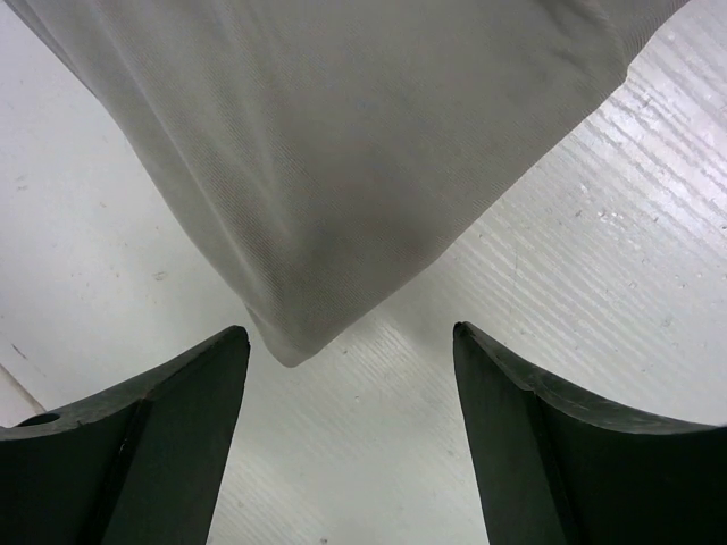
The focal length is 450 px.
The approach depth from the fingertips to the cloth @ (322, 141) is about 68 millimetres.
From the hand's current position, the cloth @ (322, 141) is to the left.
